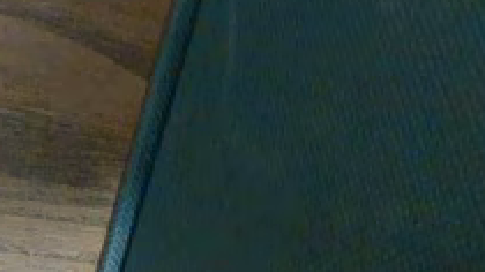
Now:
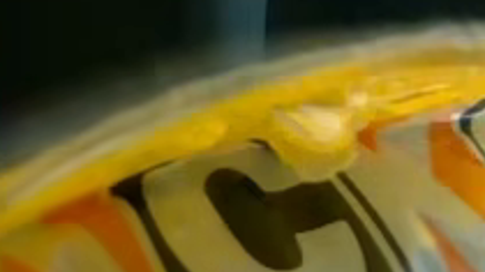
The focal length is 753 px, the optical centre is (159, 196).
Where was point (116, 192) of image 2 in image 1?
out of view
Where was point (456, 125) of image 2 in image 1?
out of view
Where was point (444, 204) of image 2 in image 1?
out of view
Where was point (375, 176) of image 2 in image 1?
out of view
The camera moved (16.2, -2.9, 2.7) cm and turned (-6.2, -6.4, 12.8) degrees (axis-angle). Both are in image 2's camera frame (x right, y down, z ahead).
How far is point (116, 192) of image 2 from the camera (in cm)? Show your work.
Same point in image 1: out of view, so can't triangulate
Depth ~ 6.7 cm
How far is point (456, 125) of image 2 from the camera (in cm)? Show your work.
Same point in image 1: out of view, so can't triangulate
Depth ~ 7.5 cm
